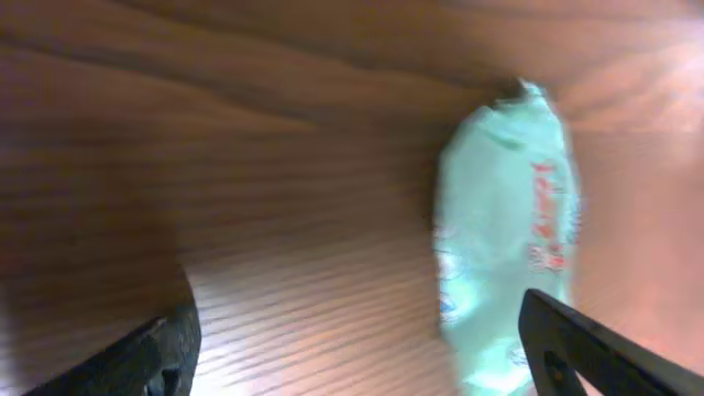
For the tool tip to get to the teal tissue pack, move it 0.06 m right, 0.01 m up and 0.06 m forward.
